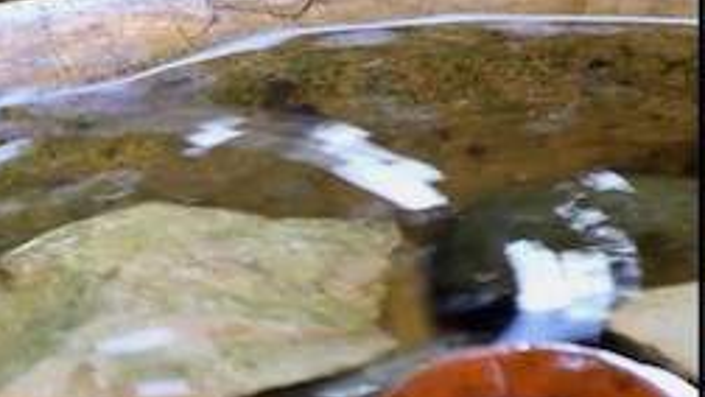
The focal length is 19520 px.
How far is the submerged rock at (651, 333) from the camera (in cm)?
589.4
